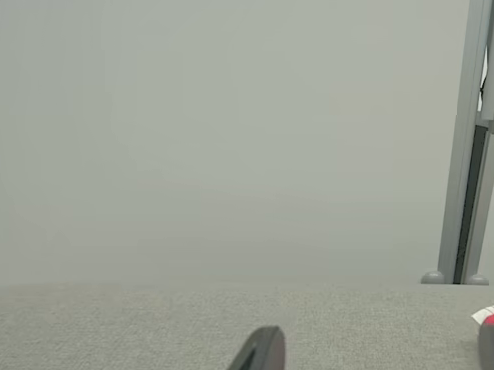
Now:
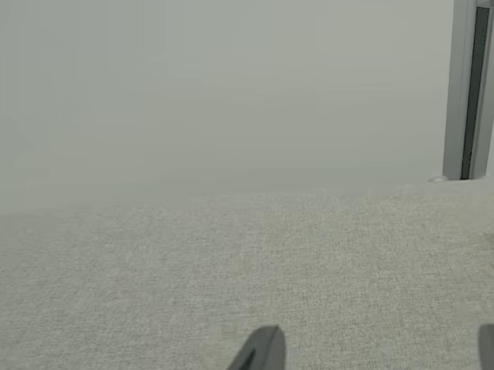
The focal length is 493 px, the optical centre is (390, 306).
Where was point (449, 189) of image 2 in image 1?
[437, 294]
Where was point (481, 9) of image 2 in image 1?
[480, 128]
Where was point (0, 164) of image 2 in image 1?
[34, 230]
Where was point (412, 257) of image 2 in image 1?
[395, 359]
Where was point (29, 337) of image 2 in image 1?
out of view
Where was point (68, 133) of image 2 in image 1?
[101, 209]
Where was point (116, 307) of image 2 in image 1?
out of view
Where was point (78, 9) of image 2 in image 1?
[127, 107]
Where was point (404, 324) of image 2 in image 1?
out of view
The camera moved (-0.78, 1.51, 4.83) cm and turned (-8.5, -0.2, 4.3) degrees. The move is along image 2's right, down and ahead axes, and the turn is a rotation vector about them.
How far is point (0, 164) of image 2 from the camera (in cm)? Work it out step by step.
In image 1: (34, 230)
Lens distortion: too large to triangulate
Depth ≈ 67.2 cm
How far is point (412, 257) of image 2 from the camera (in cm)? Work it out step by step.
In image 1: (395, 359)
Lens distortion: small
With the camera's turn undone = (395, 359) rotated by (8.5, 0.2, -4.3) degrees = (398, 285)
Parallax in y = 285 - 257 = 28 px
Pixels from centre = 285 - 306 = -21 px
Depth = (focal length * move down - pixels from centre * move ahead) / parallax = (493 * 1.51 - (-21) * 4.83) / 28 = (744.43 - (-101.43)) / 28 = 845.86 / 28 = 30.2 cm
